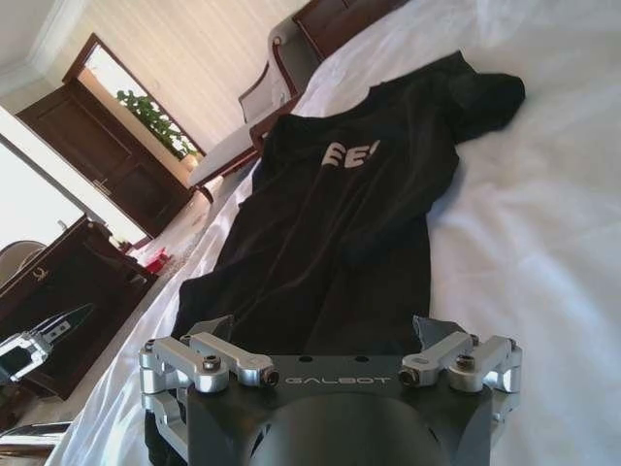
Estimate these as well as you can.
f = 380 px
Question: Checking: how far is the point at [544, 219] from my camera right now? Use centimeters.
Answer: The point at [544, 219] sits about 28.0 cm away.

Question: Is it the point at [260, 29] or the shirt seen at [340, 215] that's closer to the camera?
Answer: That would be the shirt seen at [340, 215].

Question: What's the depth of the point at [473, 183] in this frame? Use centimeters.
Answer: About 37.1 cm.

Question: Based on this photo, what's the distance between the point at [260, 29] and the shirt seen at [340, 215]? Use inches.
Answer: Somewhere around 142.6 in.

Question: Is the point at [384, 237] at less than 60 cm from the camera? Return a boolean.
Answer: True

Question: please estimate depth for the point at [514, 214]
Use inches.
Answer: That's 12.0 in.

